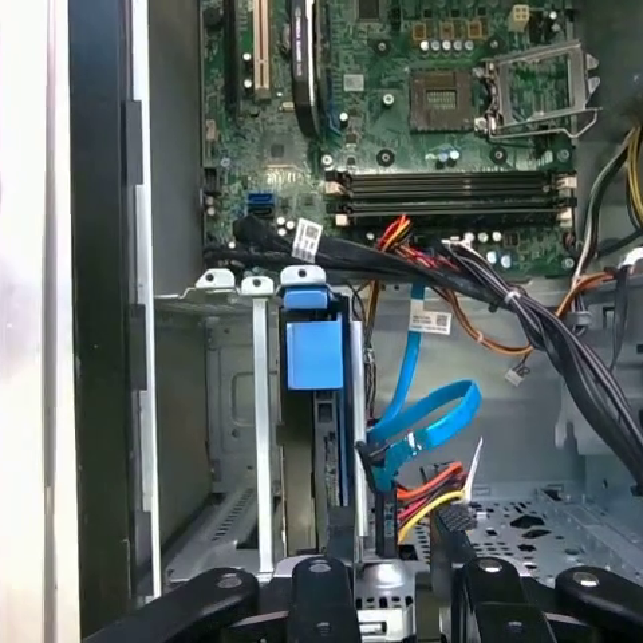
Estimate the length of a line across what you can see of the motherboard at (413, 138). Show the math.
Actual size ≈ 24.3 cm
Edge pixels: (204, 138), (574, 138)
Size in pixels = 574 − 204 = 370 px
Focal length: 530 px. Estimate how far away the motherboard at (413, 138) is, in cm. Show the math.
Distance = focal length × actual size / size in pixels = 530 × 24.3 / 370 = 34.8 cm
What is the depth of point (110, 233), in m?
0.189
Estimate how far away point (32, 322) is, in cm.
36.5
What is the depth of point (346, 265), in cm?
27.8
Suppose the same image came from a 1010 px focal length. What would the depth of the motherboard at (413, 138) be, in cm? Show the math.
Distance = focal length × actual size / size in pixels = 1010 × 24.3 / 370 = 66.3 cm
